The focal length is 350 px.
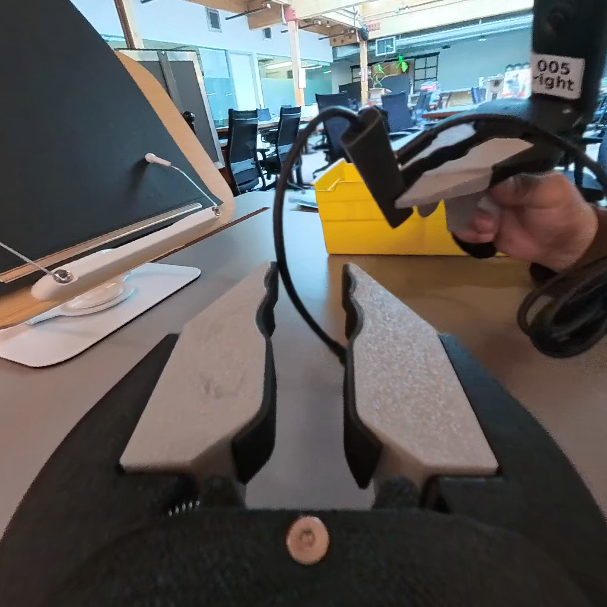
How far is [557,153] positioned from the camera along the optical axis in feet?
0.739

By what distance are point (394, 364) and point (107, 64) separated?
49.5cm

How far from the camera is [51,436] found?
25.4 cm

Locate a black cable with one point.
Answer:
(278, 205)

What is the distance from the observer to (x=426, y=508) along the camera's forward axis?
2.56 inches

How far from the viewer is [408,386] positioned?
7.9 centimetres

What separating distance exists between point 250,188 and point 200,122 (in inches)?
84.79

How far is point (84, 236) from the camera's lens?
0.308 meters

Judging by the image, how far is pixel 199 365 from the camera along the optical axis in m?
0.085

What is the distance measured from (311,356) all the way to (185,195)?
251 millimetres

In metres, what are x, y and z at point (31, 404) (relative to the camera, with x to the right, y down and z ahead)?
(-0.218, 0.080, 0.287)

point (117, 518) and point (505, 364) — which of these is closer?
point (117, 518)

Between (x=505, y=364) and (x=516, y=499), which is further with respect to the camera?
(x=505, y=364)

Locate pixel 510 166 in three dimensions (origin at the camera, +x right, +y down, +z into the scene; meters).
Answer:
(0.134, -0.089, 0.220)

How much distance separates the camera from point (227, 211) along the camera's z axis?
45.8 cm

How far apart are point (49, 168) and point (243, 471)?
1.146 feet

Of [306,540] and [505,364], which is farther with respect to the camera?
[505,364]

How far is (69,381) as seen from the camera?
1.007 feet
